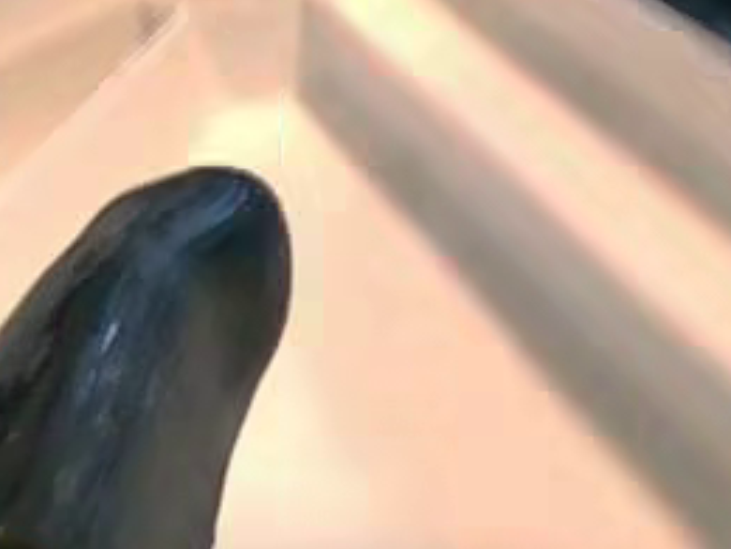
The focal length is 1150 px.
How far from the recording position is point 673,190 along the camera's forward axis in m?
0.202

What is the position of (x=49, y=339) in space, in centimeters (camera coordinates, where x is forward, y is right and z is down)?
(7.2, -1.9, 0.4)

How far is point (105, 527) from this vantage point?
0.224ft

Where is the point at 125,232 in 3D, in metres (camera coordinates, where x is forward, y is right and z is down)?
(0.083, -0.017, -0.003)

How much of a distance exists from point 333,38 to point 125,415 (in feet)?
0.658

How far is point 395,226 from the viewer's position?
0.711 feet

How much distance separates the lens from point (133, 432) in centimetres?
7.1

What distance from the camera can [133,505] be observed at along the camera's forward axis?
0.236 ft

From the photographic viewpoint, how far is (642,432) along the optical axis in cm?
16.8

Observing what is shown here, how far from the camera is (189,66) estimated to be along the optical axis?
0.845ft

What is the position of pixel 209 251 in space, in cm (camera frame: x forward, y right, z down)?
(8.7, -1.2, -0.2)

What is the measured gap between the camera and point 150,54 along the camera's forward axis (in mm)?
255

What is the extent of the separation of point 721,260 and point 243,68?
125 mm

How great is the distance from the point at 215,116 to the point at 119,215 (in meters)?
0.176

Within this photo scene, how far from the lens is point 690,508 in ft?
0.517

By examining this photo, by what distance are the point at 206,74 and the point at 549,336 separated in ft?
0.372

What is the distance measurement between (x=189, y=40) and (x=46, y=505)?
0.208 metres

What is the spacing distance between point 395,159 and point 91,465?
17.1cm
